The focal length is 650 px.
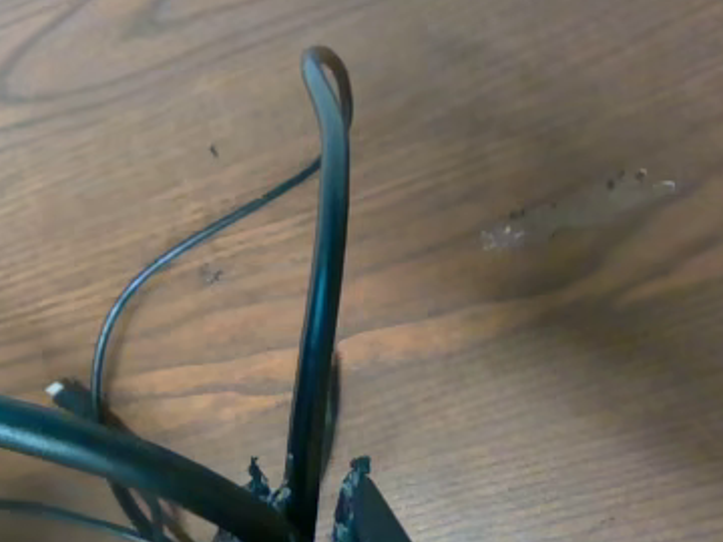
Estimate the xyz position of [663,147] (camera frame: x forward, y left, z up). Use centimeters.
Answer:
(29.6, -12.8, 5.3)

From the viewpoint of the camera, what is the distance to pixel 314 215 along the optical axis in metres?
0.321

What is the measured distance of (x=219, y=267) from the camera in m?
0.323

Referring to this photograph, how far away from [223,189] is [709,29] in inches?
9.28

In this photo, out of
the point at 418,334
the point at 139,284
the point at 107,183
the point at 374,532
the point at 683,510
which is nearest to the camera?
the point at 374,532

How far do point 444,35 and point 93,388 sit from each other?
0.822 ft

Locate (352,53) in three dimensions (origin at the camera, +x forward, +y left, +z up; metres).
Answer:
(0.345, 0.006, 0.113)

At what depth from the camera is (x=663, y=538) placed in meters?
0.248

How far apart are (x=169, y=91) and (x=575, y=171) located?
22.1cm

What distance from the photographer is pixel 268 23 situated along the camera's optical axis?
0.364m

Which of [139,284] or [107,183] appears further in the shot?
[107,183]

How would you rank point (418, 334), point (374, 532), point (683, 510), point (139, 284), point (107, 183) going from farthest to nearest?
point (107, 183)
point (139, 284)
point (418, 334)
point (683, 510)
point (374, 532)

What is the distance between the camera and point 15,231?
0.359m

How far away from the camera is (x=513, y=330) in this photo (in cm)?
28.4

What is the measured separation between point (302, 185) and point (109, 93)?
0.466 ft

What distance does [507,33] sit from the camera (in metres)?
0.330

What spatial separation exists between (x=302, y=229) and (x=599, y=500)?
17.4 centimetres

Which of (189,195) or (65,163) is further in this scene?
(65,163)

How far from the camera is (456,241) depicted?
0.988ft

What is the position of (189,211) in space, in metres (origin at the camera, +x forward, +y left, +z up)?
(0.337, 0.091, 0.031)

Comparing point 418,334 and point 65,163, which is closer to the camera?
point 418,334

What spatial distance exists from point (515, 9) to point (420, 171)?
9.5 centimetres

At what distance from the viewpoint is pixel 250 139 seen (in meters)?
0.343
